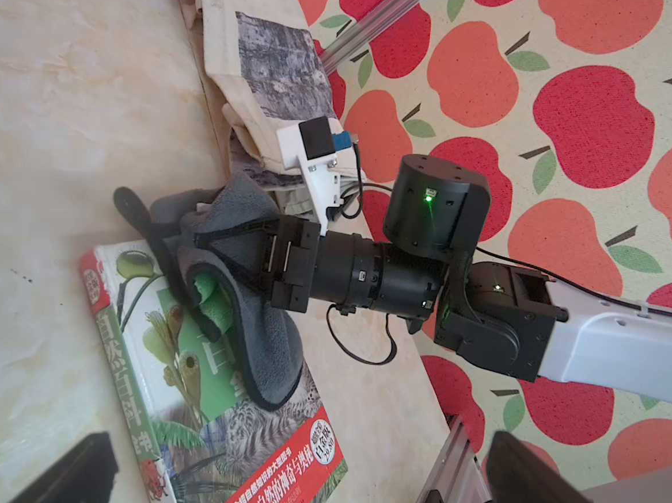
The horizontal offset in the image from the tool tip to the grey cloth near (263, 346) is 30 mm to the left.
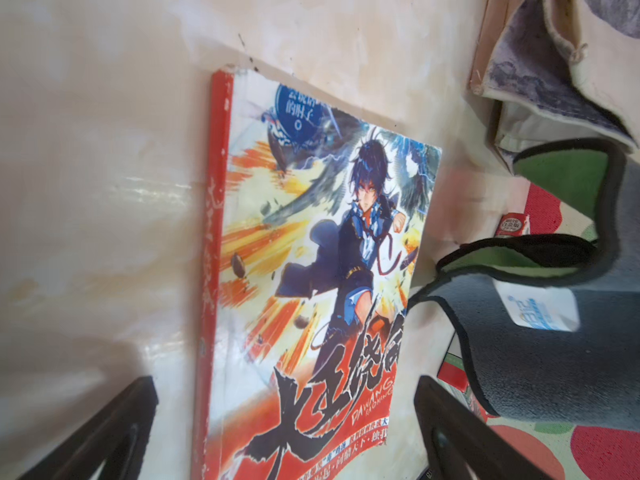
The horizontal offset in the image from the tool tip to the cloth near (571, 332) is 182 mm to the right.
